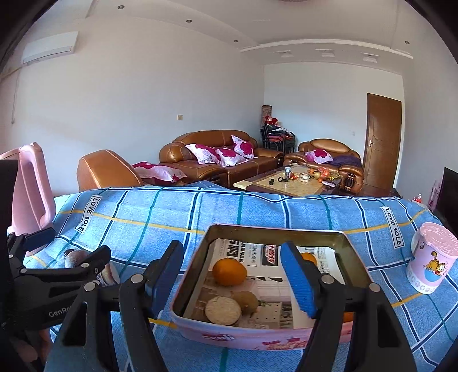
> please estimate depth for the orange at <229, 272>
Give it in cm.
Maybe 18.6 centimeters.
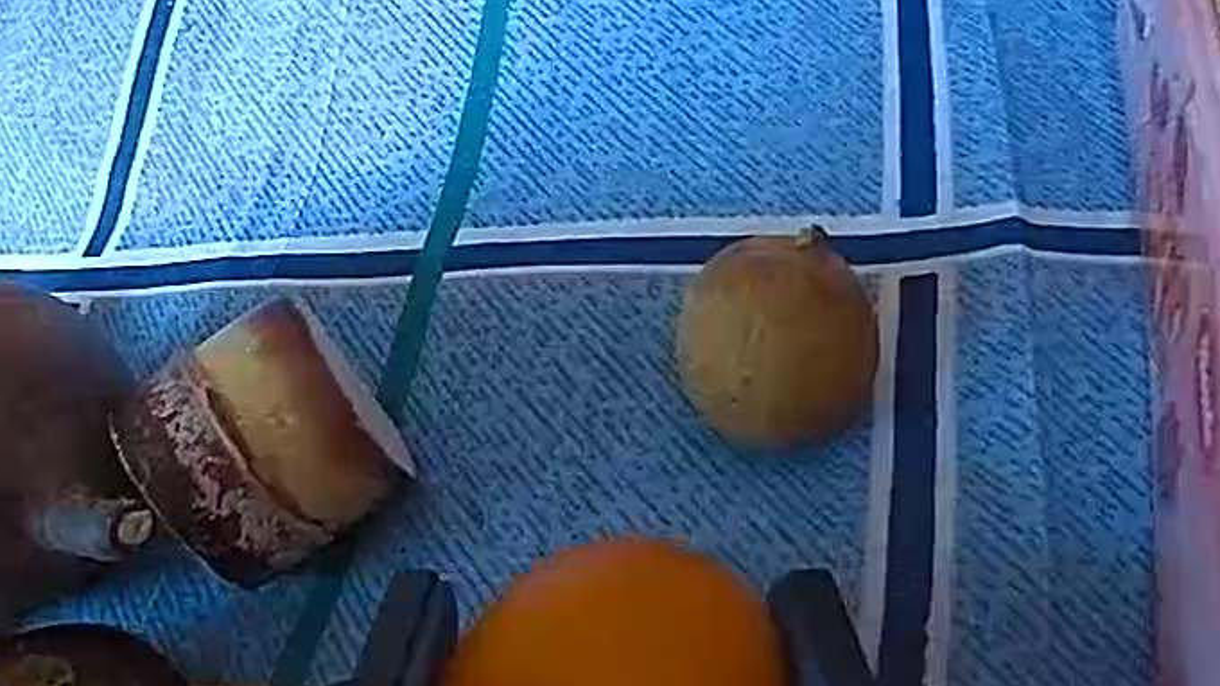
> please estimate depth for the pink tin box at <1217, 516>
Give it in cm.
Maybe 9.1 centimeters.
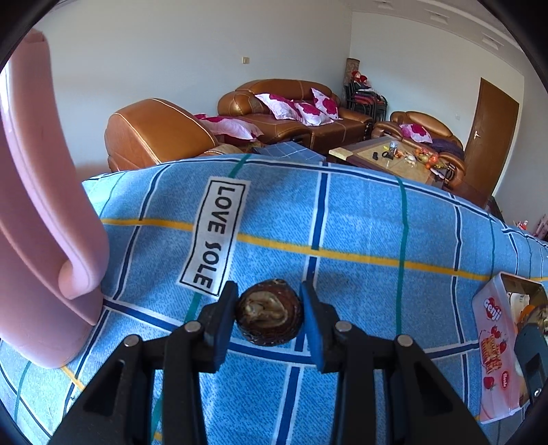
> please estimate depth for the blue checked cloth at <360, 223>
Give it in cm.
Maybe 15.7 centimeters.
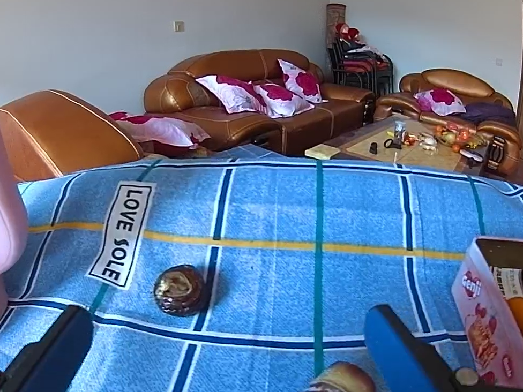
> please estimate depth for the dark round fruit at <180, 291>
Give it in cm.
Maybe 21.1 centimeters.
